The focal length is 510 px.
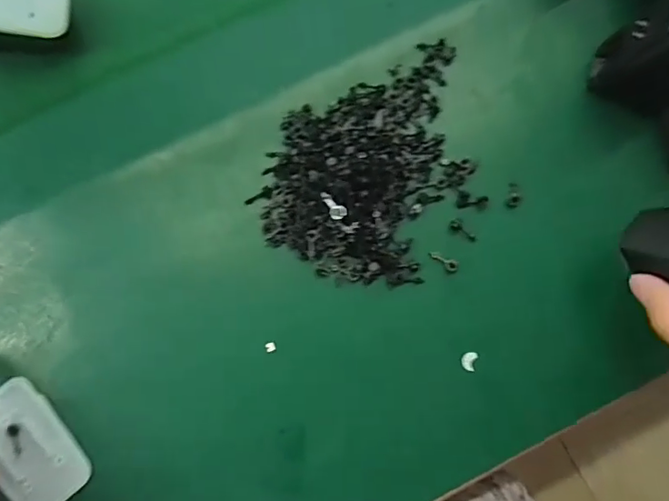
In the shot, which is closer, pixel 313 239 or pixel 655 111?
pixel 313 239

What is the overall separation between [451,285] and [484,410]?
7.6 cm

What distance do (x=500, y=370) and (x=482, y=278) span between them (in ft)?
0.179

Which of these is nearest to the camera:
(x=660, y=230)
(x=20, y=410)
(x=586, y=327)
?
(x=20, y=410)

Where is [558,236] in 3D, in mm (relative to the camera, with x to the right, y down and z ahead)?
(127, -7, 309)

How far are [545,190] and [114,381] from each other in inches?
10.78

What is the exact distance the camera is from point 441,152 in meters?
0.310

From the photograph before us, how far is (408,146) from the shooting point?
30.7 centimetres

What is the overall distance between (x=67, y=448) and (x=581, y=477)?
39.54 inches

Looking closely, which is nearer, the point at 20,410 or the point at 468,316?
the point at 20,410

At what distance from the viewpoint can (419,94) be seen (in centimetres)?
31.6

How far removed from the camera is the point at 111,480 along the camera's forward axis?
261 millimetres

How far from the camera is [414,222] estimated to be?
30.4cm

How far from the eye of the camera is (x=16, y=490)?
0.237 metres

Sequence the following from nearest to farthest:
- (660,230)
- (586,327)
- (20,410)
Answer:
1. (20,410)
2. (660,230)
3. (586,327)

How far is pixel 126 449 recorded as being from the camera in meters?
0.270

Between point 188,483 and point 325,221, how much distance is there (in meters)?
0.176

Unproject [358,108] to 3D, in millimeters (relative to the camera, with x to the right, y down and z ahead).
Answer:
(13, -83, 308)

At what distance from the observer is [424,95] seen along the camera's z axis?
317 millimetres

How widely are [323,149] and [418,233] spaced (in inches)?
2.87

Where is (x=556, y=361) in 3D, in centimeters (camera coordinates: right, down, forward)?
(12.6, 6.4, 30.3)

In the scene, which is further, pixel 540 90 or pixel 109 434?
pixel 540 90

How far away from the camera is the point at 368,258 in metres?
0.289
